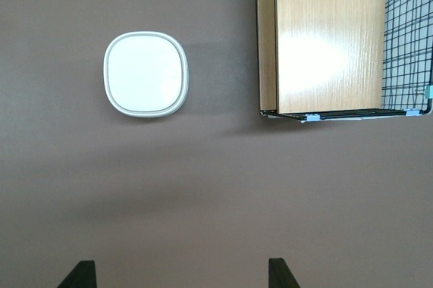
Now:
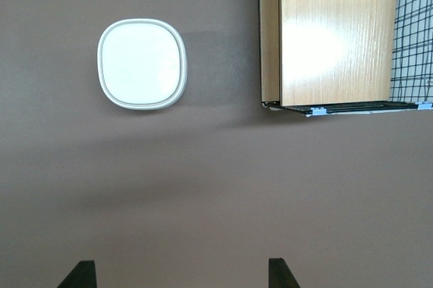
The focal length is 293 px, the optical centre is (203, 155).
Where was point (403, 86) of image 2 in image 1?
[393, 95]
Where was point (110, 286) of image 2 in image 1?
out of view
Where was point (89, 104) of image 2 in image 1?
[94, 113]
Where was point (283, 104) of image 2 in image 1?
[280, 111]
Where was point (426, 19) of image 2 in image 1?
[412, 32]
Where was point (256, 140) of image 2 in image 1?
[255, 147]
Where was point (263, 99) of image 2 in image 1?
[261, 108]
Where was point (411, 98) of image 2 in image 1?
[401, 105]
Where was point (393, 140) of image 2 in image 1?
[388, 147]
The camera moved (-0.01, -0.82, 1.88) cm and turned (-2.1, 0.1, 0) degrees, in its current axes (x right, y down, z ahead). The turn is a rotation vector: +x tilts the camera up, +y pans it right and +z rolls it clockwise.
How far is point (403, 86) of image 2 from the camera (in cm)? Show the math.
Match in image 1: (393, 95)
Lens distortion: small
Corrected for the turn = (393, 95) rotated by (2.1, -0.1, 0) degrees = (394, 84)
Shift in x = 394 - 403 = -9 px, too small to triangulate
Depth ≈ 39.0 cm
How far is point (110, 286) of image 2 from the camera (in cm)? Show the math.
Match in image 1: out of view, so can't triangulate
Depth ≈ 66.5 cm
